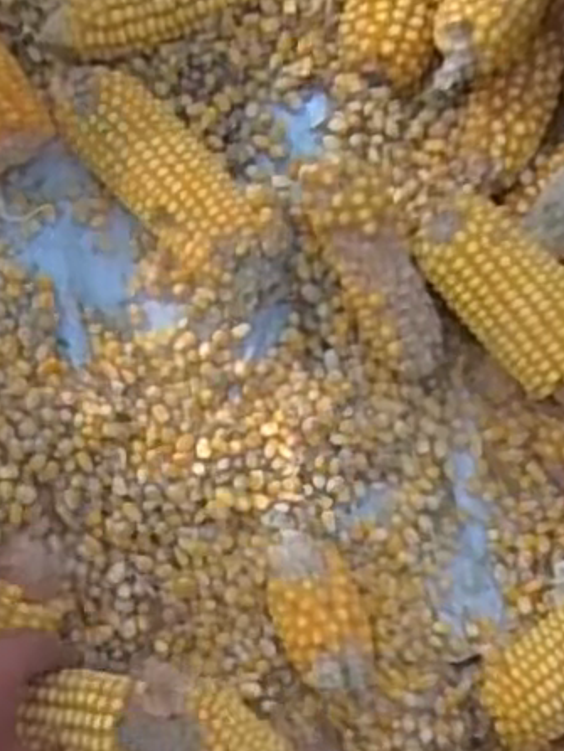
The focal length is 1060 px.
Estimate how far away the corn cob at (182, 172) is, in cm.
51.6
